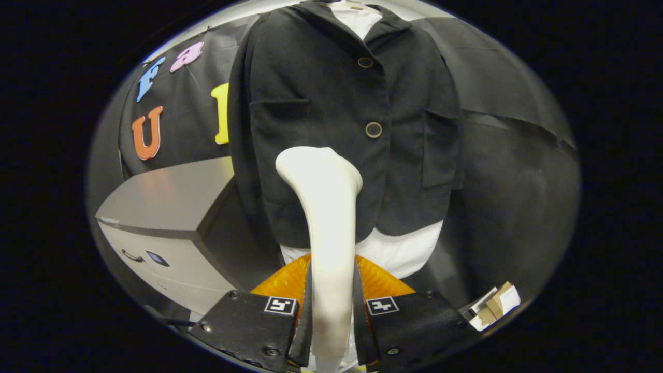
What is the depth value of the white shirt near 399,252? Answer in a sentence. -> The camera is separated from the white shirt near 399,252 by 29.6 cm.
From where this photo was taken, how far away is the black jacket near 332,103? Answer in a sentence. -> As far as I can tell, the black jacket near 332,103 is 18.6 cm from the camera.
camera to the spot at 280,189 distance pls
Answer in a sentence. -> The spot at 280,189 sits 21.0 cm from the camera.
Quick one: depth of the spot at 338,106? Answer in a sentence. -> The camera depth at the spot at 338,106 is 18.9 cm.
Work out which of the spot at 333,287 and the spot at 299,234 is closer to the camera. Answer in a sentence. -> Measured from the camera, the closer of the spot at 333,287 and the spot at 299,234 is the spot at 333,287.
